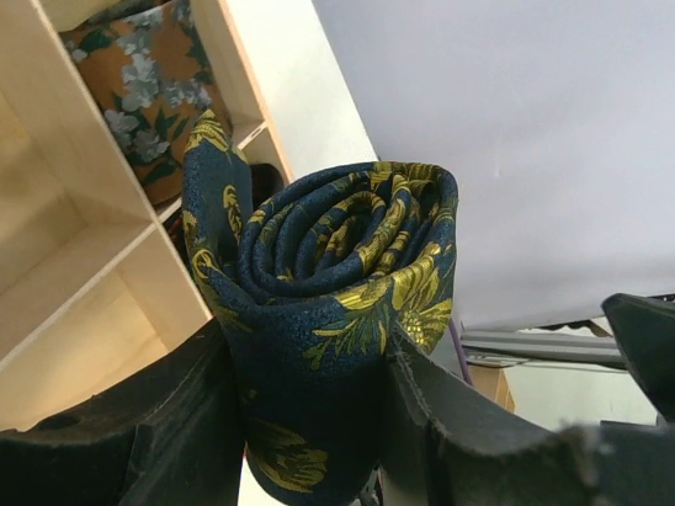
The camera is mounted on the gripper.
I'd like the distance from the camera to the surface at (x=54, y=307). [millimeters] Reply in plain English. The surface at (x=54, y=307) sits 200 mm from the camera.
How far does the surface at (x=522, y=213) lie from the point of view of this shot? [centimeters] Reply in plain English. The camera sees the surface at (x=522, y=213) at a depth of 66.8 cm.
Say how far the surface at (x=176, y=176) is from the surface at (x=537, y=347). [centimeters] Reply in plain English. The distance separating the surface at (x=176, y=176) and the surface at (x=537, y=347) is roughly 70.7 cm.
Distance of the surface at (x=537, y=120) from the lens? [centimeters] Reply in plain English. The estimated depth of the surface at (x=537, y=120) from the camera is 56.4 cm.
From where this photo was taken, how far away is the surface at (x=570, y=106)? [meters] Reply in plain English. The z-distance from the camera to the surface at (x=570, y=106) is 0.541 m.
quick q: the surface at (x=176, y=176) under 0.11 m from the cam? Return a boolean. false
